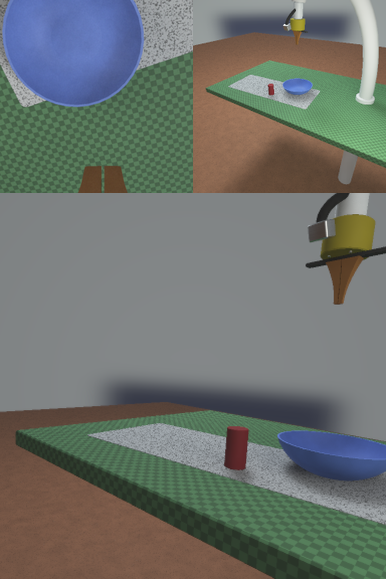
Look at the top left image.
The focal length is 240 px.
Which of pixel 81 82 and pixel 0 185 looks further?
pixel 0 185

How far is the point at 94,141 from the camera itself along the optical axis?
38.7cm

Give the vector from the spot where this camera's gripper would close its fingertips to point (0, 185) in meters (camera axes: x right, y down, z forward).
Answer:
(-0.168, 0.126, 0.323)

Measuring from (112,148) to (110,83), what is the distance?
0.126m

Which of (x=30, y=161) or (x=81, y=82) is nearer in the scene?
(x=81, y=82)

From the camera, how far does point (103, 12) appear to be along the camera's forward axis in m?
0.308

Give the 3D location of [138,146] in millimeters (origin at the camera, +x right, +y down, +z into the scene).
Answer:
(69, 82, 391)

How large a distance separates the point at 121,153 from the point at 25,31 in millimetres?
239

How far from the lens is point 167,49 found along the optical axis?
1.092ft

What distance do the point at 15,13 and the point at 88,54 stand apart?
4.08 inches

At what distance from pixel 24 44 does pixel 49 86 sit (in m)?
0.064

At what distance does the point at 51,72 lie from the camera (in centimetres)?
33.1

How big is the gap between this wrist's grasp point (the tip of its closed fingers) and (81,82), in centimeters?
24.7

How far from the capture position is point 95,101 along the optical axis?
1.026 ft

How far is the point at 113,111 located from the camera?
36.8 centimetres

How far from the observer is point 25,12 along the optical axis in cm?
29.4

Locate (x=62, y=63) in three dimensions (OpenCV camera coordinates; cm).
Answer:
(-4.8, -4.6, 33.5)

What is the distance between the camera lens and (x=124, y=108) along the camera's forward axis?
0.366 m

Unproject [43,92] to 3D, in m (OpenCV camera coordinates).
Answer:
(-0.069, -0.005, 0.313)

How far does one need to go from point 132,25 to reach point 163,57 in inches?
2.95

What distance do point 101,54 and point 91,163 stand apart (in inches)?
7.32

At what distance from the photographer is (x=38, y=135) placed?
38.2 centimetres

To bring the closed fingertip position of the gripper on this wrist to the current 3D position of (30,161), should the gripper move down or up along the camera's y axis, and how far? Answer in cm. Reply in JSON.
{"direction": "down", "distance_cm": 7.9}
